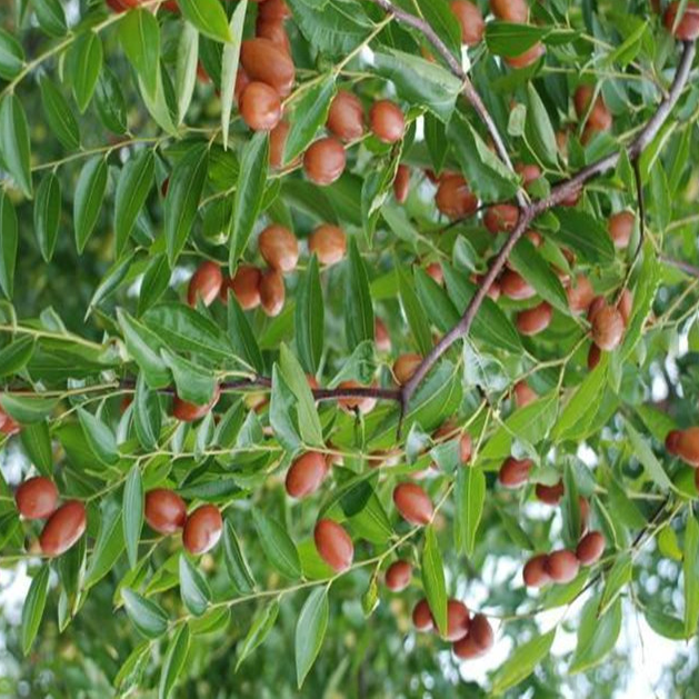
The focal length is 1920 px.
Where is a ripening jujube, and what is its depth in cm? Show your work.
Pixel: (63, 528)
Edge pixels: (43, 555), (82, 503)
Apparent span = √((82 - 43)² + (555 - 503)²) = 65 px
Physical span ≈ 3.0 cm
Distance = focal length × physical span / apparent span = 1920 × 3.0 / 65 = 88.6 cm
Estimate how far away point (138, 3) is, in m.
0.77
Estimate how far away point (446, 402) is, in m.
0.89
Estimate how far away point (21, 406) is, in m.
0.85
